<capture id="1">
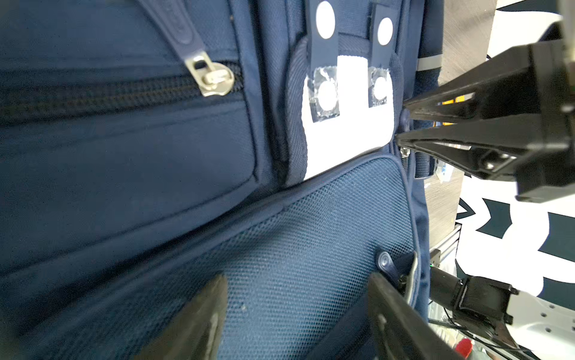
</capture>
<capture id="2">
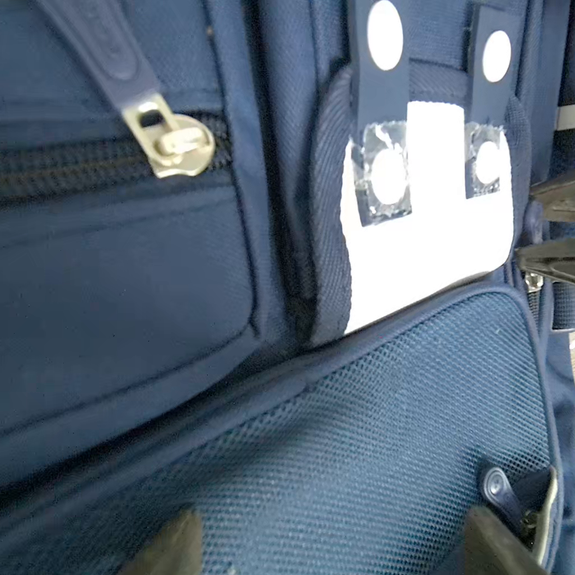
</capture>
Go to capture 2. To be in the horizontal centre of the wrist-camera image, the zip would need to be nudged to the right.
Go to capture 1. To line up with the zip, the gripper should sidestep left.
